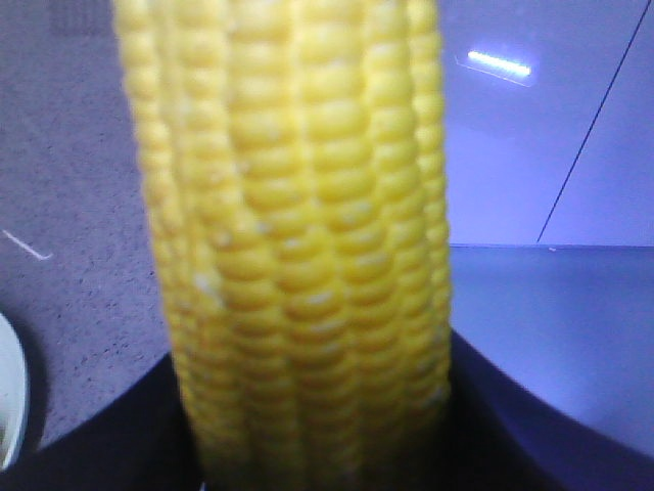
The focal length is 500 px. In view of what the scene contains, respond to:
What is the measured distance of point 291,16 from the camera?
2.46 inches

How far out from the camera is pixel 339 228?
0.233ft

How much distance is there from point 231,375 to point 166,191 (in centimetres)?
2.9

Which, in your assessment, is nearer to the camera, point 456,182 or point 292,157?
point 292,157

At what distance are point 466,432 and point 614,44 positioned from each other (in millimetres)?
895

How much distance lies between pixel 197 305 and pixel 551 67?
890mm

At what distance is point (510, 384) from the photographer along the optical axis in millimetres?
82

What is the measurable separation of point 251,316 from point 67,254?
395 millimetres

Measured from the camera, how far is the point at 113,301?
38.7 centimetres

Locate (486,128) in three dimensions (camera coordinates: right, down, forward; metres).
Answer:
(0.314, -0.172, 0.921)

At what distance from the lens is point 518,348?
48.36 inches

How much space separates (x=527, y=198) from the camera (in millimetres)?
1110

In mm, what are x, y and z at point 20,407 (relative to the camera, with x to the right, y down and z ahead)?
(-183, 115, 319)

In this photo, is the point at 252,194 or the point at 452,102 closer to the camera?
the point at 252,194

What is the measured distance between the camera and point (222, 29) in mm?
63

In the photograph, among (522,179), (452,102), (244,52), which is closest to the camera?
(244,52)

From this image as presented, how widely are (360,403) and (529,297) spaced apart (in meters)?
1.34

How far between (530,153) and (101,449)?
1.02m

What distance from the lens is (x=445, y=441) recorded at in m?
0.09

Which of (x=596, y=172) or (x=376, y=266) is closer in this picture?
(x=376, y=266)

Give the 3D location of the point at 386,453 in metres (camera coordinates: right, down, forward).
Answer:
(0.012, 0.038, 0.084)

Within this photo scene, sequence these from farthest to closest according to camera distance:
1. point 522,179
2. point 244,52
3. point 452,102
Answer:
point 522,179
point 452,102
point 244,52

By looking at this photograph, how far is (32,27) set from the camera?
545 millimetres
